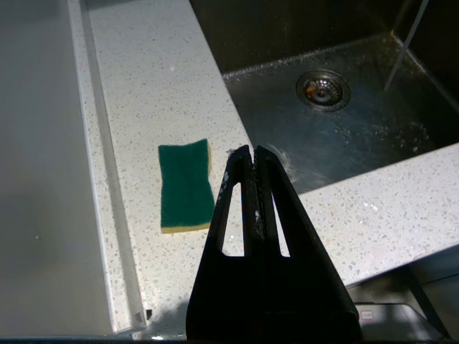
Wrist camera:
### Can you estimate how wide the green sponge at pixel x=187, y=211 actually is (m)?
0.052

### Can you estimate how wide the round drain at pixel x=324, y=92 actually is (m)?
0.120

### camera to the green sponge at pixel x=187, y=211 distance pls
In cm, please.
32.4

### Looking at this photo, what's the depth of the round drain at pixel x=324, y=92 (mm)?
701

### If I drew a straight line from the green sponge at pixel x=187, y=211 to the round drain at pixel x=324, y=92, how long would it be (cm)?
50.5

